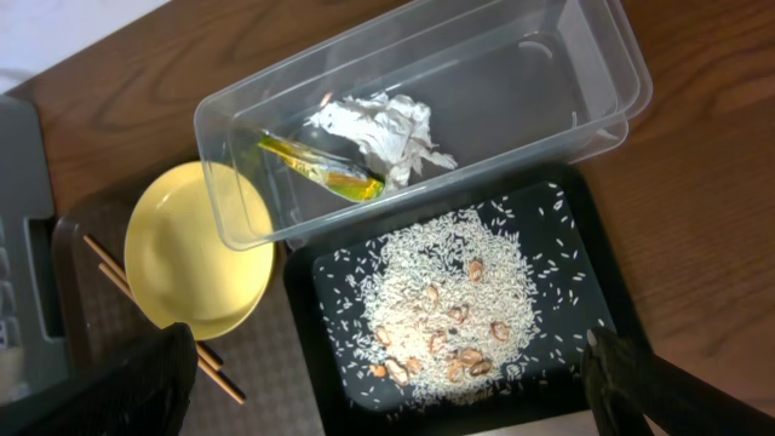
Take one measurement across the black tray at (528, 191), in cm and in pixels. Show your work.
Physical size ~ 28.5 cm
Edges: (305, 355), (618, 271)
Size in the image = sqrt((618 - 305)**2 + (355 - 271)**2) = 324 px
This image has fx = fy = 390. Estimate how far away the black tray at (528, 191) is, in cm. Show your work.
Distance = focal length * physical size / size in the image = 390 * 28.5 / 324 = 34.3 cm
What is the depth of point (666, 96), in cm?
32.6
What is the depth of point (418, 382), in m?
0.359
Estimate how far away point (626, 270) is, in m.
0.324
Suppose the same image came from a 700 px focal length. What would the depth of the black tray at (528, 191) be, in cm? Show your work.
Distance = focal length * physical size / size in the image = 700 * 28.5 / 324 = 61.6 cm
